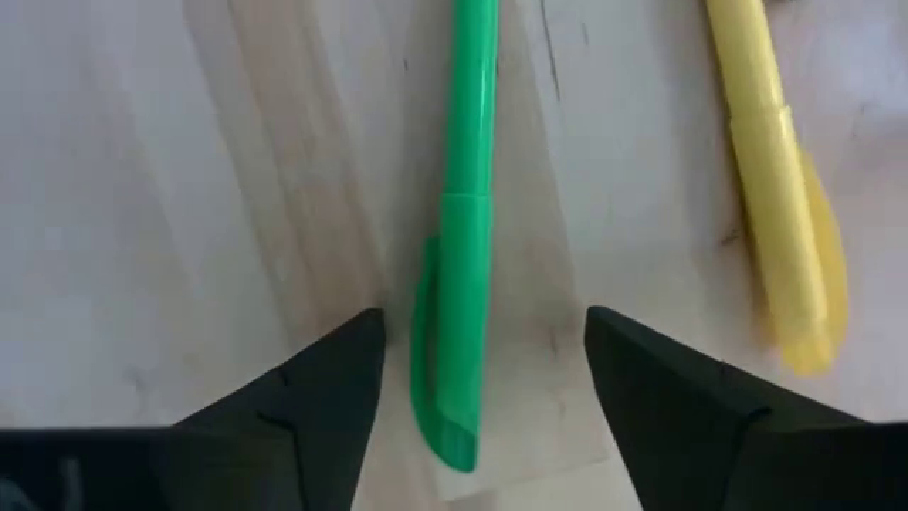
(1) A horizontal scan of the image sees the green pen @ (464, 226) before the yellow marker @ (779, 213). At which edge, left or right, does the scan finish?
Solution: Right.
(2) Suppose the yellow marker @ (779, 213) is rotated so it points at the green pen @ (464, 226). Does it then point right or left in the camera's view?
Solution: Left.
